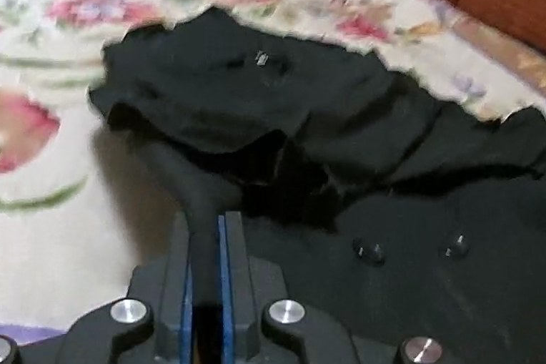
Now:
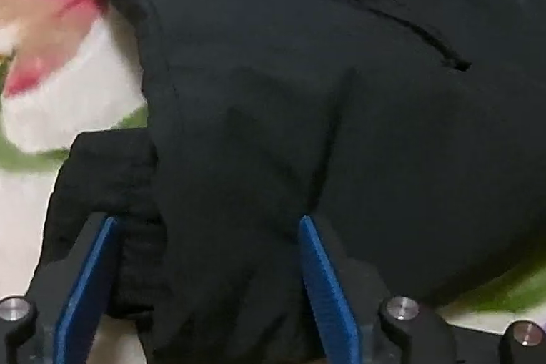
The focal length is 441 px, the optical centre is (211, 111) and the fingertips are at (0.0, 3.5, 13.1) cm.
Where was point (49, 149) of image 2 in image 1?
[16, 202]
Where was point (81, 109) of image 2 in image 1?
[36, 184]
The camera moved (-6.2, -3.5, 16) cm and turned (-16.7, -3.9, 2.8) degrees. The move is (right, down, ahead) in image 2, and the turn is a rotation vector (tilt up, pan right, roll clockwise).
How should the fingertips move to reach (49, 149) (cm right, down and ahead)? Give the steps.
In image 1: (16, 202)
Lens distortion: too large to triangulate
Estimated depth ≈ 18.4 cm
Right of the camera ≈ -7.1 cm
Down from the camera ≈ 1.7 cm
From the fingertips = (right, down, depth) - fingertips = (-7.1, 1.7, 18.4) - (0.0, 3.5, 13.1) = (-7.1, -1.8, 5.3) cm
If I closed now, would that point be between the fingertips? no
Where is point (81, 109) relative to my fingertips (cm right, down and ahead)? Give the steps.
In image 1: (36, 184)
Lens distortion: too large to triangulate
Estimated depth ≈ 20.3 cm
Right of the camera ≈ -6.2 cm
Down from the camera ≈ -0.1 cm
From the fingertips = (right, down, depth) - fingertips = (-6.2, -0.1, 20.3) - (0.0, 3.5, 13.1) = (-6.2, -3.6, 7.2) cm
If I closed now, would that point be between the fingertips? no
